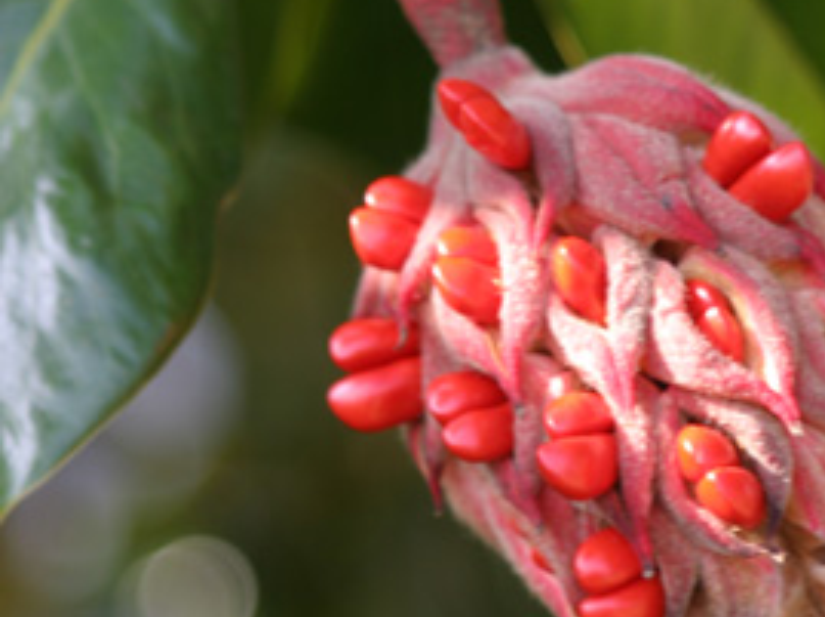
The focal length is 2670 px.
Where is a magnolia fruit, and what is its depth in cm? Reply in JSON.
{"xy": [667, 391], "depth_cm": 31.6}
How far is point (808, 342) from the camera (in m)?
0.32
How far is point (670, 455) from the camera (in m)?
0.31
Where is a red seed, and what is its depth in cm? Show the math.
Location: (378, 394)
Endpoints: (335, 412), (418, 379)
Size in pixels = √((418 − 335)² + (412 − 379)²) = 89 px
Real size ≈ 1.1 cm
Depth = focal length × real size ÷ size in pixels = 2670 × 1.1 ÷ 89 = 33.0 cm
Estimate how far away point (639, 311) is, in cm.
31.4
